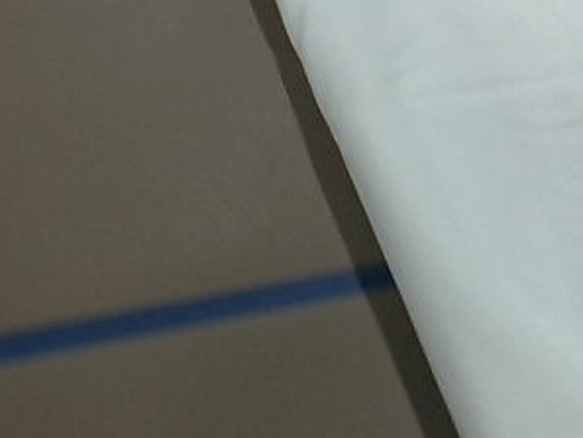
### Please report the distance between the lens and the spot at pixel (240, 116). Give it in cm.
32.4

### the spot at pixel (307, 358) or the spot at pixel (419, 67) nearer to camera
spot at pixel (307, 358)

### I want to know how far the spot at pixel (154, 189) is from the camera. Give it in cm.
30.0

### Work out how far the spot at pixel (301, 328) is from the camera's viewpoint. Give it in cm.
30.1

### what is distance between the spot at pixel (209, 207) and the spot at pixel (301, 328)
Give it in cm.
5.1

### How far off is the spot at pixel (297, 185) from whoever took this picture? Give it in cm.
32.1

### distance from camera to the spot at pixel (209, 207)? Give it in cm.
30.5

